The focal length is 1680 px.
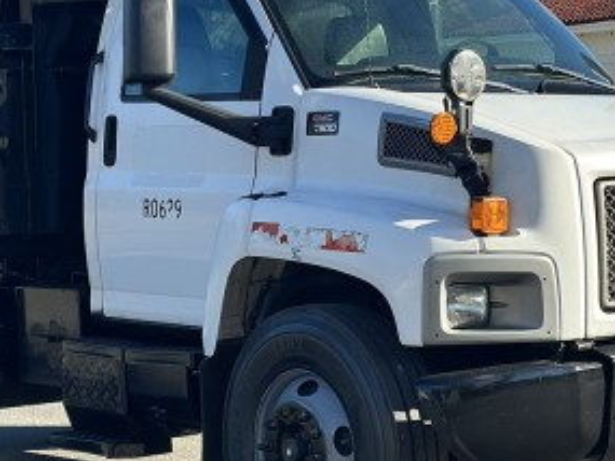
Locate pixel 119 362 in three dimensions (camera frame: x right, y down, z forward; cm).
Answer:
(-81, 57, 726)

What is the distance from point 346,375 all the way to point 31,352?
98.1 inches

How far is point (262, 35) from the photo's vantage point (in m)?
6.81

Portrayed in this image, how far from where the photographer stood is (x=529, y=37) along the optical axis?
24.1ft

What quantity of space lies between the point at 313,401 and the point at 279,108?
1.18m

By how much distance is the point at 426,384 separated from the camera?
5.77m

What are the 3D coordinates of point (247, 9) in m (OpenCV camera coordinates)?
(-0.25, -0.91, 6.90)

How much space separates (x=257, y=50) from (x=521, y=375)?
1903 mm

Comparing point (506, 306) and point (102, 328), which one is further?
point (102, 328)

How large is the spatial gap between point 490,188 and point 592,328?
0.60 meters

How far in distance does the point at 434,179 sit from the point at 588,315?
2.37ft

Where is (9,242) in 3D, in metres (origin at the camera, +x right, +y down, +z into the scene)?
(-1.41, 0.06, 7.99)

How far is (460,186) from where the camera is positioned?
590cm

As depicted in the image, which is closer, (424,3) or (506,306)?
(506,306)

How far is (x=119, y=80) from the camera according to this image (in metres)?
7.37

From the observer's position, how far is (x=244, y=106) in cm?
679

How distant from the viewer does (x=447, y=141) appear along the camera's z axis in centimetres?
571

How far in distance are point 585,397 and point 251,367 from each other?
4.37 feet

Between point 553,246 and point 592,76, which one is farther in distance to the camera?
point 592,76

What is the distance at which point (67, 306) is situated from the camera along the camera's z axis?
307 inches

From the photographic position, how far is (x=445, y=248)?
5.71m
